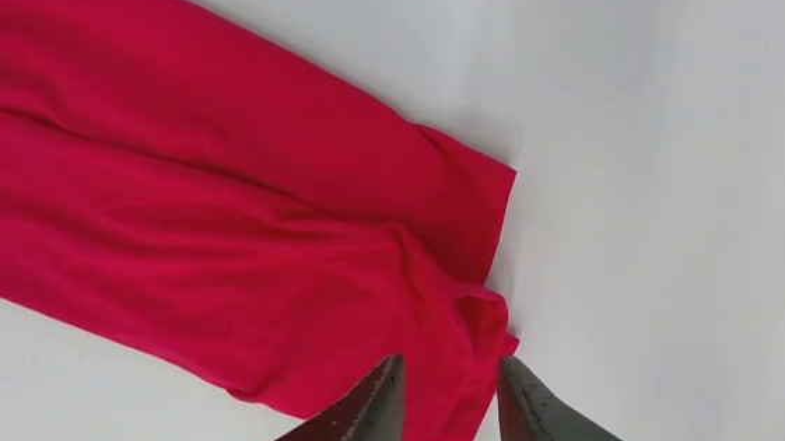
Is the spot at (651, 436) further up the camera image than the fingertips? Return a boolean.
False.
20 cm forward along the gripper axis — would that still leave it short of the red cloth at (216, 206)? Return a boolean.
false
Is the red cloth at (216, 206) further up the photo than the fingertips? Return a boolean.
True.
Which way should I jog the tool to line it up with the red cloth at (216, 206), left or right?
With the gripper as reference, the red cloth at (216, 206) sits to the left.
